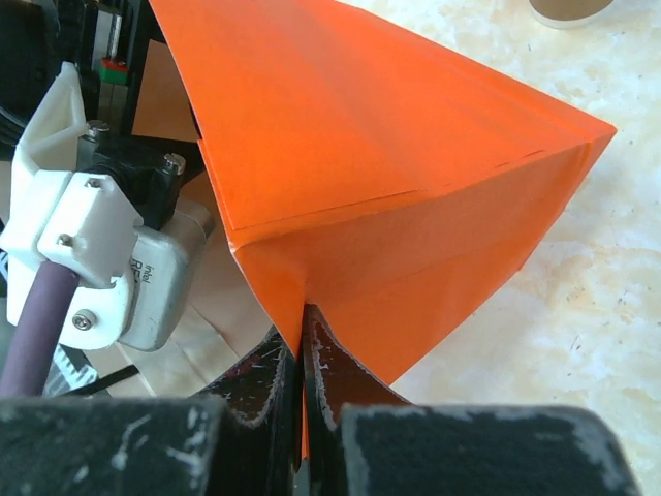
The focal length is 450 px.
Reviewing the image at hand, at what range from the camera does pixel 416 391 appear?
0.325 metres

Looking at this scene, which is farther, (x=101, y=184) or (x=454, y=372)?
(x=454, y=372)

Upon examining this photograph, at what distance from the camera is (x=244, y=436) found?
4.0 cm

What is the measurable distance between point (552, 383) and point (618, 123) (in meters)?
0.195

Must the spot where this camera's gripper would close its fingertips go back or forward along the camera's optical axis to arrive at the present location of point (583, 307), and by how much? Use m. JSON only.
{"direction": "forward", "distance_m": 0.157}

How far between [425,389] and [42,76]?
0.290 metres

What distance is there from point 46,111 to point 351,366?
97 millimetres

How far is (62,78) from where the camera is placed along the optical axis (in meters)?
0.121

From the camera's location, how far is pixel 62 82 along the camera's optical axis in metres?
0.119

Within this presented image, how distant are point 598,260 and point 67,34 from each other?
32.7 centimetres

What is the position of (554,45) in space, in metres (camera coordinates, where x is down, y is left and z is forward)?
(-0.164, -0.181, 0.366)

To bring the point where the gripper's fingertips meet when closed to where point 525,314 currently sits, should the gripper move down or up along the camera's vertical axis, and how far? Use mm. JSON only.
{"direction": "down", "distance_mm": 25}

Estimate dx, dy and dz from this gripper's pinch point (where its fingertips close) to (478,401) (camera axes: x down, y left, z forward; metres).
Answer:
(0.084, -0.111, 0.161)

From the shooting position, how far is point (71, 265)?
0.082m

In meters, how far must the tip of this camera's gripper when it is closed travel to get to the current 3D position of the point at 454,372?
0.209

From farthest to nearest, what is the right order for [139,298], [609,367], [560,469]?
[609,367], [139,298], [560,469]

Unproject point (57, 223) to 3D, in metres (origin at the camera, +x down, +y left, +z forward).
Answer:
(-0.005, 0.052, 0.082)

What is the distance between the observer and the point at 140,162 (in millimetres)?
104

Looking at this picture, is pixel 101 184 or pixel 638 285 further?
pixel 638 285

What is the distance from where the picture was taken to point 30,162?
0.313 feet

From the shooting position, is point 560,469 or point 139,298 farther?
point 139,298

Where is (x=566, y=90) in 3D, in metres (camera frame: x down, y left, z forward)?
(-0.122, -0.183, 0.352)

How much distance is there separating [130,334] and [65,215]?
0.045 metres

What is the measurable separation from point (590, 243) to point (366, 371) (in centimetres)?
28.6

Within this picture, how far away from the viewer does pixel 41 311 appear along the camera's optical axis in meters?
0.080

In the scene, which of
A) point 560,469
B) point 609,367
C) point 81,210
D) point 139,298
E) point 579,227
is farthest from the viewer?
point 579,227

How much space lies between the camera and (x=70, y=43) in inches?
5.15
